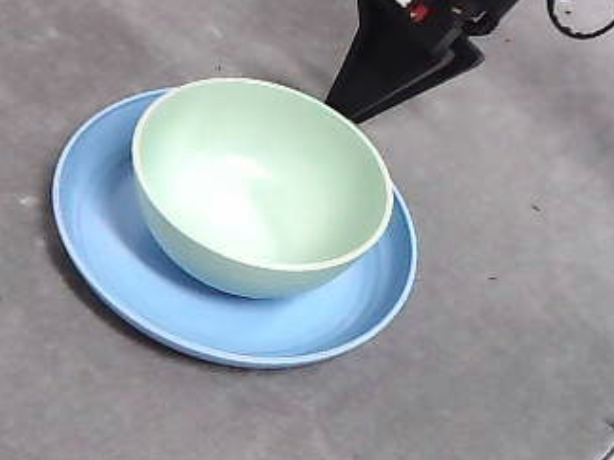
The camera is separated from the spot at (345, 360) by 45.0 centimetres.
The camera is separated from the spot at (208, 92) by 47.6 centimetres.
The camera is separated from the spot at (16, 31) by 55.4 centimetres.
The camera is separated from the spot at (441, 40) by 51.6 centimetres.
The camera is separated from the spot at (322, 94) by 60.1 centimetres.
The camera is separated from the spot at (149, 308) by 42.5 centimetres.
